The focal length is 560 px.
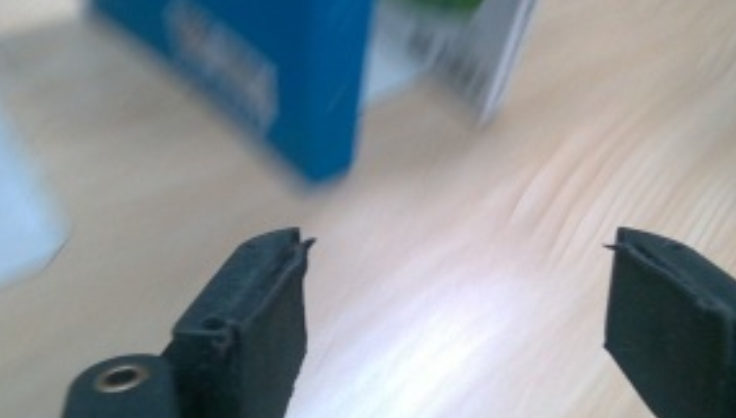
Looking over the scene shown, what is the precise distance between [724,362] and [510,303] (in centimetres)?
16.3

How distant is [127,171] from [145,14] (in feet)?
0.251

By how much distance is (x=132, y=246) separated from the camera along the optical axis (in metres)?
0.224

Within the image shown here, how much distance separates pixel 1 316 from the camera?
200mm

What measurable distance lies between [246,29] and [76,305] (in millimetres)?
118

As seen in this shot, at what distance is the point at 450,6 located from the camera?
0.926 ft

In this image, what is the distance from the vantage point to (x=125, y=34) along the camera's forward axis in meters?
0.296

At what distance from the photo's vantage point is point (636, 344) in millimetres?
88

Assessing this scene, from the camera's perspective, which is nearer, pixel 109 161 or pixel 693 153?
pixel 109 161

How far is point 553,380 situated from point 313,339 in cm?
9.3

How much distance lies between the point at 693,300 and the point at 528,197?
0.197m

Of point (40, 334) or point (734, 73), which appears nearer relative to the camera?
point (40, 334)

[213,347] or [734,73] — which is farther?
[734,73]

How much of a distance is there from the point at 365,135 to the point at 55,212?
0.138 meters

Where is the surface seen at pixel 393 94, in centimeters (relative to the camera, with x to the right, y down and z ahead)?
(1.4, -6.1, 30.0)

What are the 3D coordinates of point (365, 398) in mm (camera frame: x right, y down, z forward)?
(-1, 67, 195)

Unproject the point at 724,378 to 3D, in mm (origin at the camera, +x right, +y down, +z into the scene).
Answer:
(45, 21, 66)

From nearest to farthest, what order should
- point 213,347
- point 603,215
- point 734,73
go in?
point 213,347 → point 603,215 → point 734,73

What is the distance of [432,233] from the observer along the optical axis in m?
0.246

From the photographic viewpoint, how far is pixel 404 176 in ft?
0.867

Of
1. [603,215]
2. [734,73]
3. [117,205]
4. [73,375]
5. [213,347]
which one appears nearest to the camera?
[213,347]

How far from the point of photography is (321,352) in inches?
8.06

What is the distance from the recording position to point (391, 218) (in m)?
0.248
